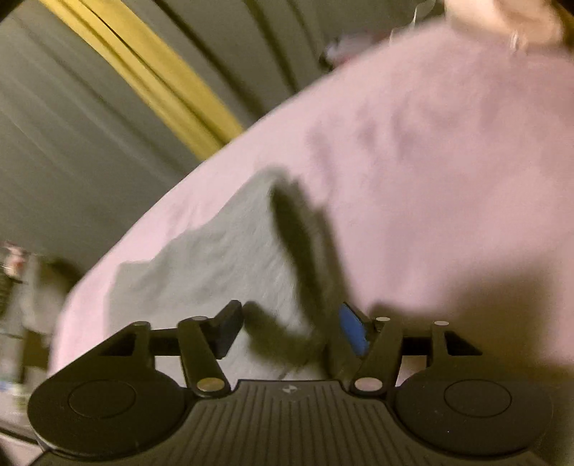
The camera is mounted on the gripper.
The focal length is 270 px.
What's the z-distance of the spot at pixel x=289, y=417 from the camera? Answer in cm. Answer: ~4.7 centimeters
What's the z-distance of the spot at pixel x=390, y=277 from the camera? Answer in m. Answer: ~0.191 meters
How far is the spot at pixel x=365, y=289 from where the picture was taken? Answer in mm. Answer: ~197 millimeters
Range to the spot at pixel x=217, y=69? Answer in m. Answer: ~0.893 meters
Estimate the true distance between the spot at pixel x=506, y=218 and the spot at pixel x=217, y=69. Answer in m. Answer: ~1.124 meters
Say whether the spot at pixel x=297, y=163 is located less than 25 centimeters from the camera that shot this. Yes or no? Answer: no
